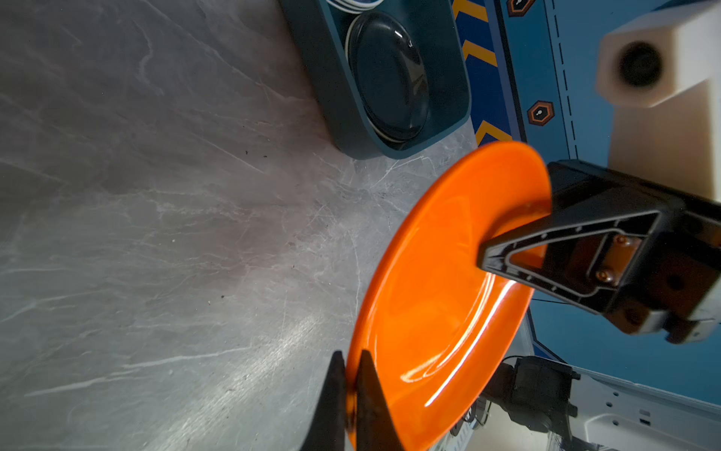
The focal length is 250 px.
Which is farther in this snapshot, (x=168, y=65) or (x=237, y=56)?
(x=237, y=56)

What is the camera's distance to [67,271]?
15.4 cm

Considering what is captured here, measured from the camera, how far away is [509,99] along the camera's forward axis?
0.54 m

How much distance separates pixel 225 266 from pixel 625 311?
26.5 cm

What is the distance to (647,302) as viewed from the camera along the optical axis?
13.0 cm

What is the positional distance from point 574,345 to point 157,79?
917 mm

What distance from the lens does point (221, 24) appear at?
22.2 centimetres

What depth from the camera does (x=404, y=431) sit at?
0.13 m

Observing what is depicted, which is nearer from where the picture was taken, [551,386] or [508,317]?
[508,317]

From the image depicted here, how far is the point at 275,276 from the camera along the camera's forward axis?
0.785 ft

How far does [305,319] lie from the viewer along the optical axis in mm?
256

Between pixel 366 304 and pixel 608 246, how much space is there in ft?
0.48

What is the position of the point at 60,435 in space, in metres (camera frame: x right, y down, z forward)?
(-0.171, 0.118, 0.149)

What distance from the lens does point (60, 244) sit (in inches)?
6.03

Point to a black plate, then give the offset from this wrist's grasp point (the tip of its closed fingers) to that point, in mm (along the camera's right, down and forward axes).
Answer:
(386, 75), offset (49, -235, 246)

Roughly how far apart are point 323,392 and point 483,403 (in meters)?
0.54

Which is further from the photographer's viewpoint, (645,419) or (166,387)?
(645,419)

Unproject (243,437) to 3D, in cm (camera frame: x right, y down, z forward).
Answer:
(-9.1, 17.1, 21.3)
